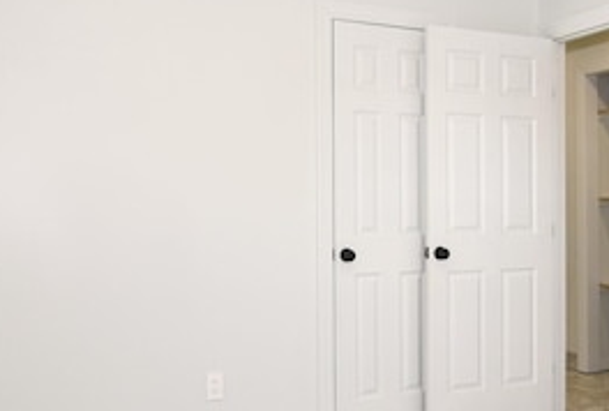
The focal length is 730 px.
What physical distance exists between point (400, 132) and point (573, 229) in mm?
2296

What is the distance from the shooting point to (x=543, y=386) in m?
3.98

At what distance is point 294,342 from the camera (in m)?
3.59

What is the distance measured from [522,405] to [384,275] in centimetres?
107

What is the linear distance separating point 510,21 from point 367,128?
1139mm

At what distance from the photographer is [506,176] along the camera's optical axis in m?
3.93

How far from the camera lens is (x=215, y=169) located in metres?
3.44

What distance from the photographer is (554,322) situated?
4.04 meters

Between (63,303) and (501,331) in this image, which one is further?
(501,331)

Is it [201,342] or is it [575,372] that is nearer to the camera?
[201,342]

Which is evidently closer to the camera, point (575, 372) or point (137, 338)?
point (137, 338)

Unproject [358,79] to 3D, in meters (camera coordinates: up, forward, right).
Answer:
(0.64, 3.72, 0.28)

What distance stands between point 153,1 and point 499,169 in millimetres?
1956

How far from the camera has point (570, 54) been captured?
5431 mm

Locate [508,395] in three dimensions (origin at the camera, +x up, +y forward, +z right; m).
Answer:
(-1.03, 3.89, 1.11)

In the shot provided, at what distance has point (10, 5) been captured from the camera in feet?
10.3

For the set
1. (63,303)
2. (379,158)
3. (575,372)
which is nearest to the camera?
(63,303)

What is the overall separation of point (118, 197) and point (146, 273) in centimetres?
36

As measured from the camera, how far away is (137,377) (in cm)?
331

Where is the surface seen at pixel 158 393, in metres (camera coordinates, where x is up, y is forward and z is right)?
(-0.84, 3.35, -0.65)

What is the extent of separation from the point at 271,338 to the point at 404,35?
1699 mm

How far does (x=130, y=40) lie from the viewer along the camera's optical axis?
3.32 metres

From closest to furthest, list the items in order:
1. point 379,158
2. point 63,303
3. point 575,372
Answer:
point 63,303 → point 379,158 → point 575,372
